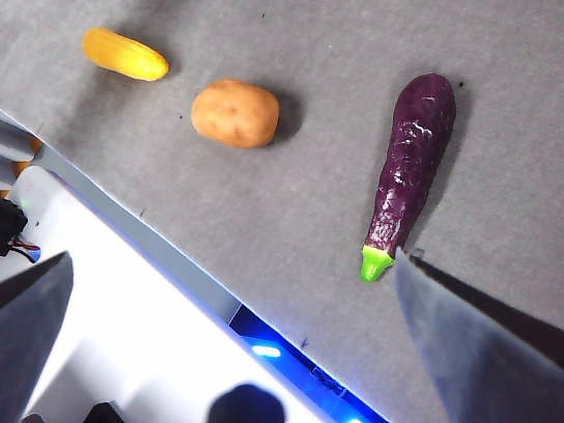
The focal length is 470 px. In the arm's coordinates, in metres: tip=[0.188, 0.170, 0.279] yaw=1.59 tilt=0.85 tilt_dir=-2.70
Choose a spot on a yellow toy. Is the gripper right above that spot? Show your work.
Yellow toy: pixel (124, 54)
Going straight down, the gripper lands at: (386, 325)
Gap right in the picture ≈ -0.247 m
Gap up in the picture ≈ 0.293 m
Picture right, in the arm's axes = (cos(yaw), sin(yaw)) = (cos(1.59), sin(1.59)) = (-0.019, 1.000)
Picture up, in the arm's axes = (-sin(yaw), cos(yaw)) = (-1.000, -0.019)
Move = gap right · picture right + gap up · picture up = -0.247 · (-0.019, 1.000) + 0.293 · (-1.000, -0.019) = (-0.288, -0.253) m
New position = tip + move = (0.188, 0.170) + (-0.288, -0.253) = (-0.100, -0.083) m
Length of the move = √((-0.288)² + (-0.253)²) = 0.383 m
Lined up (within 0.02 m)? 0.383 ≥ 0.02, so no
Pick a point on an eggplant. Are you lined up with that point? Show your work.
Eggplant: pixel (411, 169)
Going straight down, the gripper lands at: (386, 325)
Gap right in the picture ≈ 0.036 m
Gap up in the picture ≈ 0.106 m
Picture right, in the arm's axes = (cos(yaw), sin(yaw)) = (cos(1.59), sin(1.59)) = (-0.019, 1.000)
Picture up, in the arm's axes = (-sin(yaw), cos(yaw)) = (-1.000, -0.019)
Move = gap right · picture right + gap up · picture up = 0.036 · (-0.019, 1.000) + 0.106 · (-1.000, -0.019) = (-0.107, 0.034) m
New position = tip + move = (0.188, 0.170) + (-0.107, 0.034) = (0.081, 0.204) m
Length of the move = √((-0.107)² + 0.034²) = 0.112 m
Lined up (within 0.02 m)? 0.112 ≥ 0.02, so no
